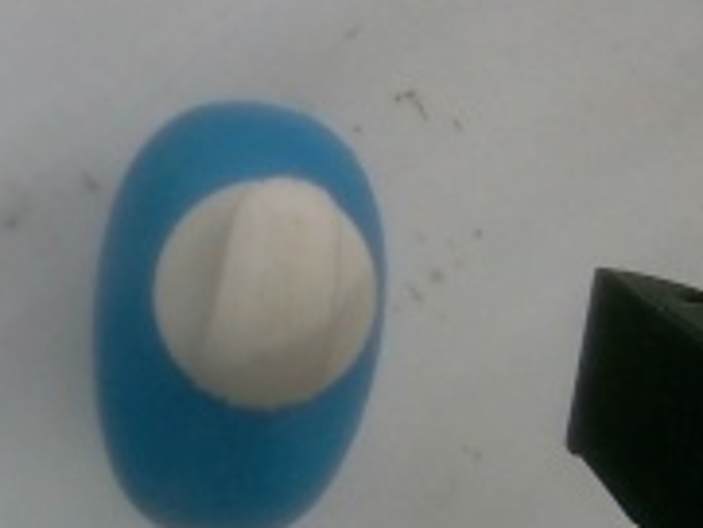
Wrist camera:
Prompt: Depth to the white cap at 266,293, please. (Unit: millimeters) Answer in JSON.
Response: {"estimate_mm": 115}

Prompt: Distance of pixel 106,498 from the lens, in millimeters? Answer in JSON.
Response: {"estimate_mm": 293}

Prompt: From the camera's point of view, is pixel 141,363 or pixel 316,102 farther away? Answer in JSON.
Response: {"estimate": "pixel 316,102"}

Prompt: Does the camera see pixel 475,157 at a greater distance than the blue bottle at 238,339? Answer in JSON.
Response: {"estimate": true}

